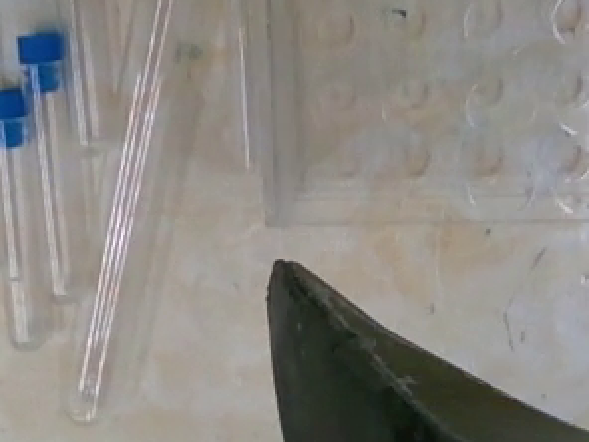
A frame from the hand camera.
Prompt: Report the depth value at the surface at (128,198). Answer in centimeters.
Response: The depth is 25.9 centimeters.

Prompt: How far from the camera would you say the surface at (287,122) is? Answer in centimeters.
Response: Roughly 24.8 centimeters from the viewpoint.

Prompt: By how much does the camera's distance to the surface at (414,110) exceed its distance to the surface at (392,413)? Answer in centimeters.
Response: The surface at (414,110) sits 15.3 centimeters further back.

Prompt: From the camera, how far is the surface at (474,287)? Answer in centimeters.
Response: About 25.6 centimeters.

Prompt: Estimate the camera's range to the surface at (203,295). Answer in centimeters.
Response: The camera is 26.5 centimeters from the surface at (203,295).

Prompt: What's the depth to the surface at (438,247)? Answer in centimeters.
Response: It's 25.4 centimeters away.

